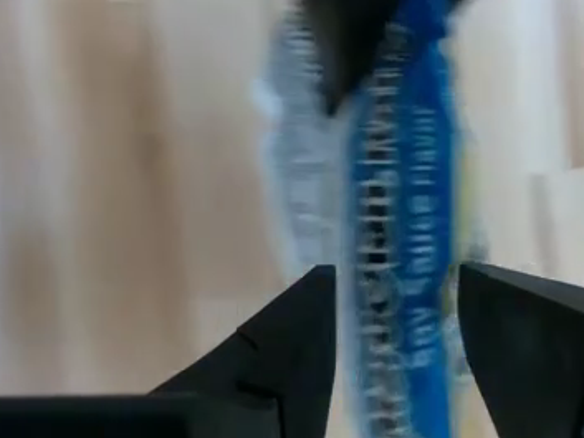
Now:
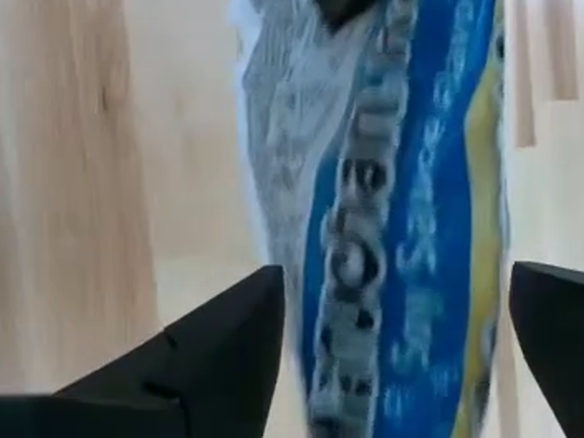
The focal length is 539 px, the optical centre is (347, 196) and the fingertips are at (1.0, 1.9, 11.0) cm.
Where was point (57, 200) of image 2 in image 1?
[102, 242]
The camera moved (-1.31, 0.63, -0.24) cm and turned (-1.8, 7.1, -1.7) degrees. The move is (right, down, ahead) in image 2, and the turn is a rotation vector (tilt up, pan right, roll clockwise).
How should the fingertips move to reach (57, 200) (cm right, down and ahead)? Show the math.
Match in image 1: (102, 242)
Lens distortion: small
With the camera's turn undone = (102, 242) rotated by (1.8, -7.1, 1.7) degrees = (16, 219)
Disparity in x = 16 - 57 = -41 px
Pixels from centre = 16 - 347 = -331 px
Depth = (focal length · move right - pixels from centre · move ahead) / disparity = (539 · (-1.31) - (-331) · (-0.24)) / (-41) = (-706.09 - 79.44) / (-41) = -785.53 / (-41) = 19.2 cm
Right of the camera = (x - centre x) · depth / focal length = (57 - 347) · 19.2 / 539 = -10.3 cm
Down from the camera = (y - centre y) · depth / focal length = (200 - 196) · 19.2 / 539 = 0.1 cm
Offset = (right, down, depth) - fingertips = (-10.3, 0.1, 19.2) - (1.0, 1.9, 11.0) = (-11.3, -1.8, 8.2) cm
Between the fingers? no
